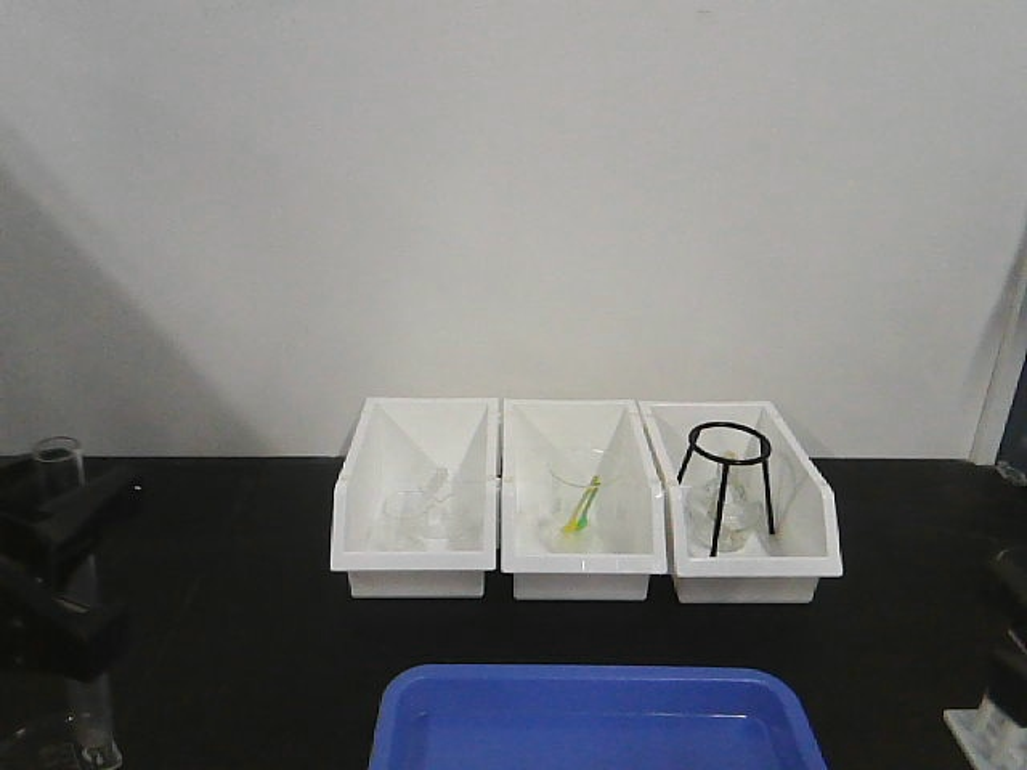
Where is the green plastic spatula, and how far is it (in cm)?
(581, 518), 83.7 cm
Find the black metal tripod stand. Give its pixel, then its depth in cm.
(694, 437), 90.6 cm
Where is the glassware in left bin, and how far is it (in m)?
(414, 518), 0.863 m
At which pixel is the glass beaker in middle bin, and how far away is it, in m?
(578, 480), 0.927 m
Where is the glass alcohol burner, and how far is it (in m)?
(738, 528), 0.857 m
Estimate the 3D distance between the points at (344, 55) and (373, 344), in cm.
32.1
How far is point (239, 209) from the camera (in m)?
0.893
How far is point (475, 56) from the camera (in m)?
0.823
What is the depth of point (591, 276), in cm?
92.0
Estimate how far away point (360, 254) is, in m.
0.907
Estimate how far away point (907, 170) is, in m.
0.872
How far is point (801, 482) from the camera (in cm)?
80.0
